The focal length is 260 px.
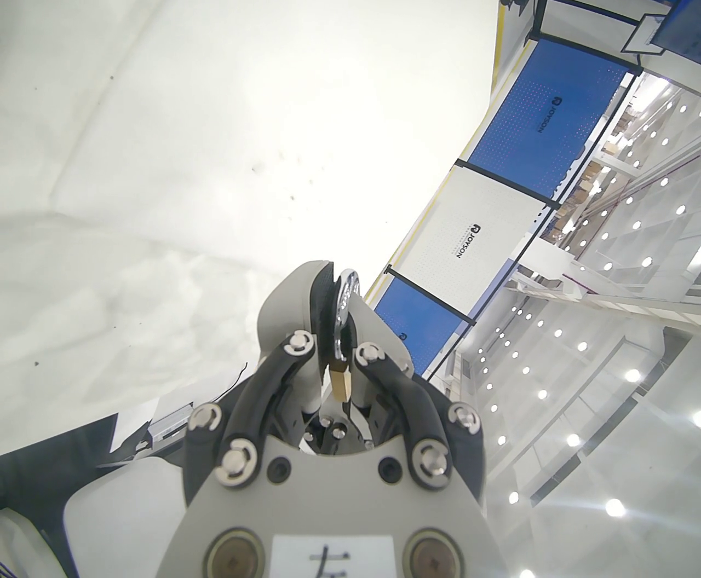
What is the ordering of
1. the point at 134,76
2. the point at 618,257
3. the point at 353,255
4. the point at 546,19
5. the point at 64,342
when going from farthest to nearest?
the point at 618,257 → the point at 546,19 → the point at 353,255 → the point at 64,342 → the point at 134,76

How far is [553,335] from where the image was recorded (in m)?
8.577

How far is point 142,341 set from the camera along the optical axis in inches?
8.38

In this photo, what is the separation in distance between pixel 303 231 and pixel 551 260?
10.703 meters

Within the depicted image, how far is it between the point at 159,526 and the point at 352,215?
495mm

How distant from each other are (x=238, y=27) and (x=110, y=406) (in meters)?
0.313

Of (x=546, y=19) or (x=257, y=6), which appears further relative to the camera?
(x=546, y=19)

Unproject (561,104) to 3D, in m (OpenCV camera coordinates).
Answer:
(2.186, -1.827, 2.387)

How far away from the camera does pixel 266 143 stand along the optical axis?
186 millimetres

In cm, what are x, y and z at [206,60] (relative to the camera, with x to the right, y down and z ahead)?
(-6.9, -11.8, 12.6)

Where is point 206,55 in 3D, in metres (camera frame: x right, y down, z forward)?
(-0.069, -0.119, 0.125)

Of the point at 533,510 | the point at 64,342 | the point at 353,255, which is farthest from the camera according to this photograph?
the point at 533,510

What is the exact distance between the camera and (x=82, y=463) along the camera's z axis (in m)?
0.573

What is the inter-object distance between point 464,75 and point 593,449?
10.416m

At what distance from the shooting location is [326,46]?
17.0cm

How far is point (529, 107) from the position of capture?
251.9cm

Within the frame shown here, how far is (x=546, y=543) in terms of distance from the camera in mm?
5709

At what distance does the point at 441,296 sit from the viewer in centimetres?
300.8

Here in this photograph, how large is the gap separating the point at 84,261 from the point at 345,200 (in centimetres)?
24.8

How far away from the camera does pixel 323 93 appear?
0.194m

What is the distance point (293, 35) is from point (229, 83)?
51mm

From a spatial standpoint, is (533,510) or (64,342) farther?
(533,510)
